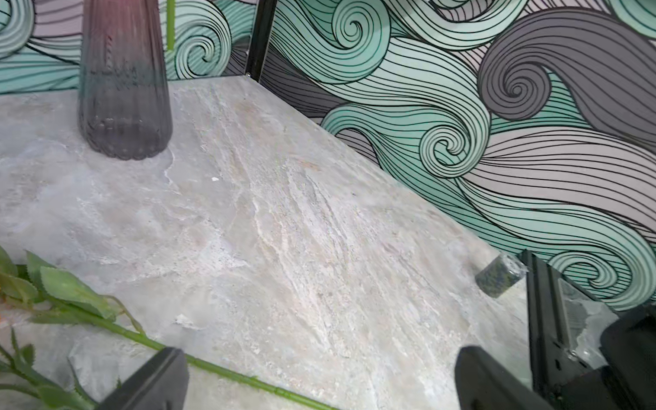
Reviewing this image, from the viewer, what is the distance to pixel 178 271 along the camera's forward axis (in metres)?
0.294

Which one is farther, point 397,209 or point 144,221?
point 397,209

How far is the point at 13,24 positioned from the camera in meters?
0.363

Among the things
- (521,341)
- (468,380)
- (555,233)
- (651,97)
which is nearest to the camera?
(468,380)

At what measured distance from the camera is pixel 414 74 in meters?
0.602

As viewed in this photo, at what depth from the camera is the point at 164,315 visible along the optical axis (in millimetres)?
261

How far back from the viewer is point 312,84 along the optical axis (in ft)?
2.390

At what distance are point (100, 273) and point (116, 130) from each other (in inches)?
7.04

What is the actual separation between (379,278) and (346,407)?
15.9 centimetres

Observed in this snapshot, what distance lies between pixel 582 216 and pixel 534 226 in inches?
2.93

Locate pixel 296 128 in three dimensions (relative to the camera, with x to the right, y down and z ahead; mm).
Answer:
(-69, -155, 624)

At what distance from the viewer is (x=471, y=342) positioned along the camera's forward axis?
376 mm

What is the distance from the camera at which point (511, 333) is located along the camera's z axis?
1.364 feet

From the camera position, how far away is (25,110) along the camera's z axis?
365 mm

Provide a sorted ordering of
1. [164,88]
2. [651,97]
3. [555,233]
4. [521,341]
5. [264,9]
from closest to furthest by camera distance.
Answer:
1. [164,88]
2. [521,341]
3. [651,97]
4. [555,233]
5. [264,9]

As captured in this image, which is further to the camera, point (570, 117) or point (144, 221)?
point (570, 117)

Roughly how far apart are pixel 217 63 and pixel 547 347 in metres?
0.774

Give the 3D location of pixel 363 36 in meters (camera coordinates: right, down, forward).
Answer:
(0.076, -0.343, 0.627)

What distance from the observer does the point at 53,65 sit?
1.369 feet

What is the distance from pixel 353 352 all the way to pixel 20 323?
283mm

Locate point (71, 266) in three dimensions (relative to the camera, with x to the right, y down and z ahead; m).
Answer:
(-0.234, 0.052, 0.260)

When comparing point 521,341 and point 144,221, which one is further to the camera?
point 521,341

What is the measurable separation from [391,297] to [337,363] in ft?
0.389
